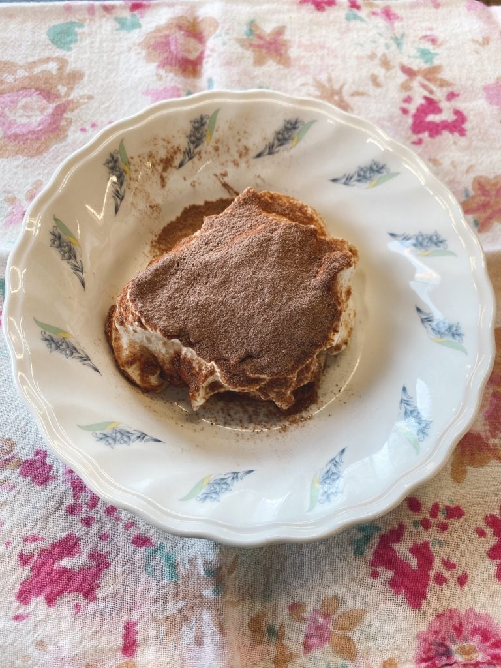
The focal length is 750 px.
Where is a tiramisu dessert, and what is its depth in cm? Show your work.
Position in the image: (239, 304)
Endpoints: (116, 360), (357, 252)
Span in pixels = √((357 − 116)² + (360 − 252)²) = 264 px
Actual span ≈ 11.7 cm
Depth = focal length × actual span / span in pixels = 750 × 11.7 / 264 = 33.2 cm
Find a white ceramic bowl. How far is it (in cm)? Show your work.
Position in the image: (359, 385)
Endpoints: (11, 265), (485, 374)
Span in pixels = √((485 − 11)² + (374 − 265)²) = 486 px
Actual span ≈ 22.4 cm
Depth = focal length × actual span / span in pixels = 750 × 22.4 / 486 = 34.6 cm
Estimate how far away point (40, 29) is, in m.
0.431
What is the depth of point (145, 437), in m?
0.331
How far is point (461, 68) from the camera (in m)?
0.432
